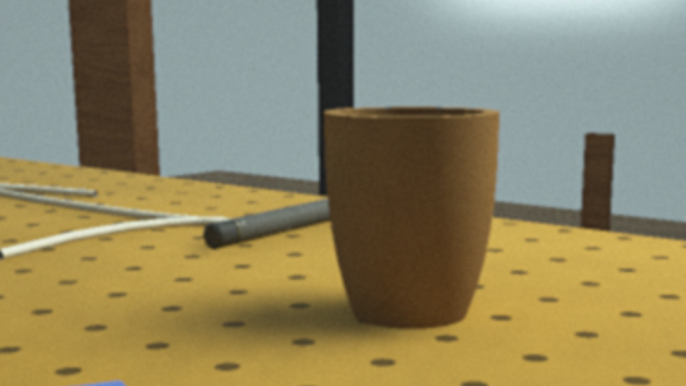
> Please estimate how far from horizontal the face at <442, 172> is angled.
89 deg.
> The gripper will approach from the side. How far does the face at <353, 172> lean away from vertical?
2 deg.
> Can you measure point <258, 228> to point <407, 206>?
15.1 cm.
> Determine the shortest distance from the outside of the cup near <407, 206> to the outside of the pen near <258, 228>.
9.6 cm.
